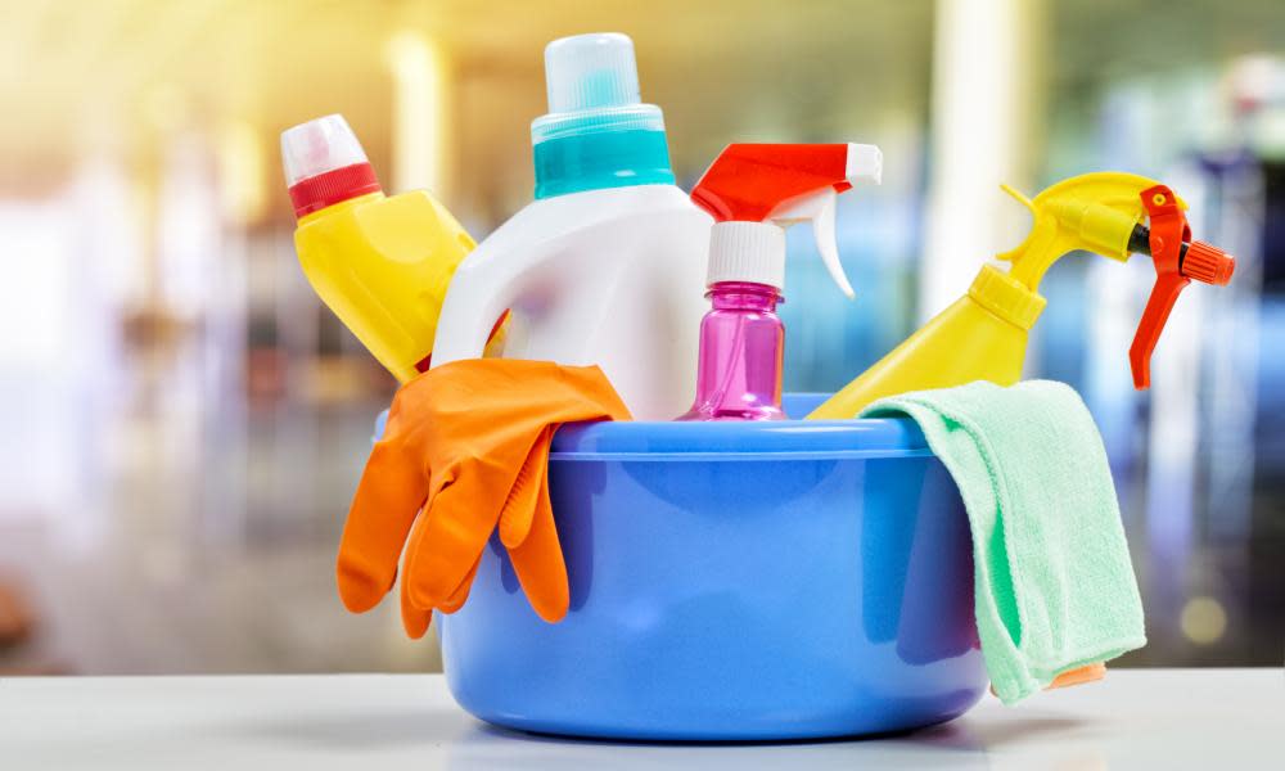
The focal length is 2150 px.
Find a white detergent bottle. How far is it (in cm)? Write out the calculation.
Position in the image: (594, 242)
Edge pixels: (598, 37), (632, 411)
Apparent span = √((632 − 598)² + (411 − 37)²) = 376 px
Actual span ≈ 20.1 cm
Depth = focal length × actual span ÷ apparent span = 2150 × 20.1 ÷ 376 = 114.9 cm
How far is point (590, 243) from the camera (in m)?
1.138
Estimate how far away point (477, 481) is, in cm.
102.3
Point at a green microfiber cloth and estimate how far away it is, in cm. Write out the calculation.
Position in the image: (1033, 527)
Edge pixels: (984, 383), (1080, 666)
Apparent span = √((1080 − 984)² + (666 − 383)²) = 299 px
Actual span ≈ 14.8 cm
Depth = focal length × actual span ÷ apparent span = 2150 × 14.8 ÷ 299 = 106.4 cm
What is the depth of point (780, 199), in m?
1.139
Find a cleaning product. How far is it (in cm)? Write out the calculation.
Position in the image: (1020, 303)
Edge pixels: (808, 415), (1182, 211)
Apparent span = √((1182 − 808)² + (415 − 211)²) = 426 px
Actual span ≈ 22.7 cm
Depth = focal length × actual span ÷ apparent span = 2150 × 22.7 ÷ 426 = 114.6 cm
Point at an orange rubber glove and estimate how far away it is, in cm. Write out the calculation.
Position in the image: (465, 485)
Edge pixels: (363, 611), (558, 366)
Apparent span = √((558 − 363)² + (611 − 366)²) = 313 px
Actual span ≈ 15.2 cm
Depth = focal length × actual span ÷ apparent span = 2150 × 15.2 ÷ 313 = 104.4 cm
